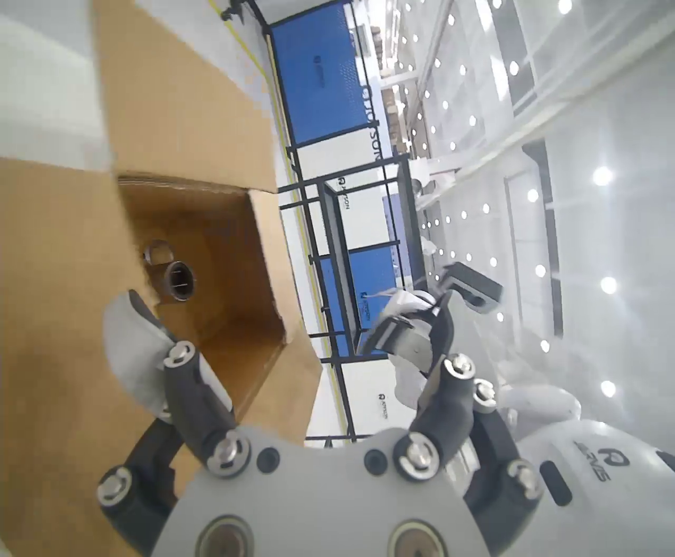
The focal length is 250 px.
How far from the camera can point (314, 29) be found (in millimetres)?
2700

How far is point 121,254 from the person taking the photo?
0.149 meters

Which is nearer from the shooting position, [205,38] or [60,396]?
[60,396]

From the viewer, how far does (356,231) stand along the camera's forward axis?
3112 mm

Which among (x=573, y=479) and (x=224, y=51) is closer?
(x=573, y=479)

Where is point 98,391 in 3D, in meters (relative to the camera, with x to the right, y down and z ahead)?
(-0.117, 0.056, 0.124)

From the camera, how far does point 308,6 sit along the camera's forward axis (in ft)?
8.546

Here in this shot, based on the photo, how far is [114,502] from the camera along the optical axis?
0.057 m

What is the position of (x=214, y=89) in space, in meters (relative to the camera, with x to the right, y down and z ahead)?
(-0.108, -0.194, 0.243)

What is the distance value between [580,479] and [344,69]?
11.879ft

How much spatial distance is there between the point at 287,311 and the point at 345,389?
10.324 feet

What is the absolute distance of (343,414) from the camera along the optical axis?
3339 millimetres

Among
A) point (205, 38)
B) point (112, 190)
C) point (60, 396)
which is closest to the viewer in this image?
point (60, 396)

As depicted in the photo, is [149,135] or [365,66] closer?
[149,135]

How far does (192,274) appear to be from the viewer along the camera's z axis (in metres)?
0.333

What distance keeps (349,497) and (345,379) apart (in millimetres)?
3506

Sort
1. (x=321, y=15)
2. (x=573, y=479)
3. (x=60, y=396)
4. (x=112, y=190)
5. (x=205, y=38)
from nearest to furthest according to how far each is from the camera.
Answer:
(x=60, y=396)
(x=112, y=190)
(x=573, y=479)
(x=205, y=38)
(x=321, y=15)

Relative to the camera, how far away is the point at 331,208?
3.759 ft

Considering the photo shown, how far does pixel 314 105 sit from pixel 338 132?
417mm

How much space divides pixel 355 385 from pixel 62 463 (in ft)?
11.491

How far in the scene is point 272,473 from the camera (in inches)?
2.09

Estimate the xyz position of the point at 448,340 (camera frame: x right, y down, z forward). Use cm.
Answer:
(5.0, 2.3, 9.8)

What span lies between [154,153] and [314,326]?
3.067 metres
